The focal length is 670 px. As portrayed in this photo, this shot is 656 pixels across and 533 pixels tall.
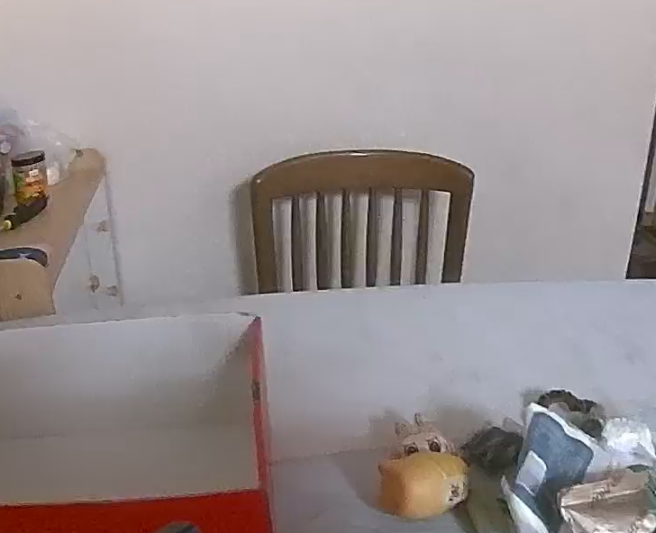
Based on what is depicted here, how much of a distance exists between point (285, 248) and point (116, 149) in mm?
416

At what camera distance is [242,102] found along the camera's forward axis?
135.3 cm

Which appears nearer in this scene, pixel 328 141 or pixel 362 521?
pixel 362 521

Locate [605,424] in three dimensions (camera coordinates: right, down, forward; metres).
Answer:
(0.248, 0.138, 0.552)

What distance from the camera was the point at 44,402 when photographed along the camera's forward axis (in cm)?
55.9

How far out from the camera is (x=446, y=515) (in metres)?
0.480

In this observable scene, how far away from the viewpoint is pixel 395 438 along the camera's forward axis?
0.572 m

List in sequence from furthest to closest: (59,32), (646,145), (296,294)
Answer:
1. (646,145)
2. (59,32)
3. (296,294)

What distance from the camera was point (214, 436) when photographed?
0.568m

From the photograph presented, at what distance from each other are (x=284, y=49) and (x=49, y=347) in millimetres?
944

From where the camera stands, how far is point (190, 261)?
146.4 centimetres

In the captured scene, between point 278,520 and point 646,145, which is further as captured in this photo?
point 646,145

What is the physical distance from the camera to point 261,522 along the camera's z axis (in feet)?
1.223

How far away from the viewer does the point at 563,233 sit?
1609 mm

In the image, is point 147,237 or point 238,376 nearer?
point 238,376

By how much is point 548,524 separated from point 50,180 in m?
1.097

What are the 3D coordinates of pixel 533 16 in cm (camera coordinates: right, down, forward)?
(43.3, -57.0, 137.3)

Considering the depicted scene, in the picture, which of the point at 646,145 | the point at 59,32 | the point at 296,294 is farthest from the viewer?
the point at 646,145

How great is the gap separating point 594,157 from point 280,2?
829mm

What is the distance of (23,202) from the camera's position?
105.0cm

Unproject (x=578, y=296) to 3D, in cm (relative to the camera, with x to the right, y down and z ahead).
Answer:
(32.2, 3.4, 82.4)

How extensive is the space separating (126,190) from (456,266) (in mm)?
714

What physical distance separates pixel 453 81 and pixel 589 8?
0.371 meters
